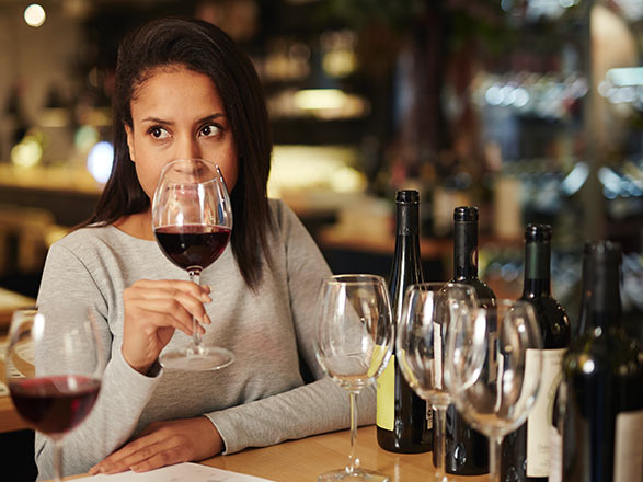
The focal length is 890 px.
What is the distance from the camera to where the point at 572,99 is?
13.3 ft

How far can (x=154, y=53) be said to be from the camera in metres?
1.47

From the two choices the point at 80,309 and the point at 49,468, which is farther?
the point at 49,468

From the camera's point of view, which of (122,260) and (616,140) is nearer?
(122,260)

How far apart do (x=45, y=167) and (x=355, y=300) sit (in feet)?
29.3

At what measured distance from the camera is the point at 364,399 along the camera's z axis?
4.82 feet

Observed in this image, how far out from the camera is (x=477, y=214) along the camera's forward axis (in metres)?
1.19

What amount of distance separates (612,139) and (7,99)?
9586 millimetres

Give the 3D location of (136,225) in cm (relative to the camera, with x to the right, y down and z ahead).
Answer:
(-33, -3, 158)

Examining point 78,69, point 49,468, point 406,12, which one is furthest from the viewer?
point 78,69

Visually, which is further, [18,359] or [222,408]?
[222,408]

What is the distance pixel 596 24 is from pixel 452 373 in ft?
10.3

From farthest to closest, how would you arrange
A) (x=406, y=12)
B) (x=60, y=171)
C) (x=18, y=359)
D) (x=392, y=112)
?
1. (x=60, y=171)
2. (x=392, y=112)
3. (x=406, y=12)
4. (x=18, y=359)

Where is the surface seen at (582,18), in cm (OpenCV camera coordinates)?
(110, -94, 376)

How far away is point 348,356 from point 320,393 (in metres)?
0.40

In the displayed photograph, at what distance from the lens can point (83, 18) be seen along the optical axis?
11.2 m

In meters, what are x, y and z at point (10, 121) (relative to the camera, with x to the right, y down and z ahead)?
(-4.19, -1.62, 11.91)

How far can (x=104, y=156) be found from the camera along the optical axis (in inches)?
299

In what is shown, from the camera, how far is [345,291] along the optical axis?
1.08 m

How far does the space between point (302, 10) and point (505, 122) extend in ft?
11.7

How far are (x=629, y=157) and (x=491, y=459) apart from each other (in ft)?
10.9

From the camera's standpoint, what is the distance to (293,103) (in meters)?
7.98

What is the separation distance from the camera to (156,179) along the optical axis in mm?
1443
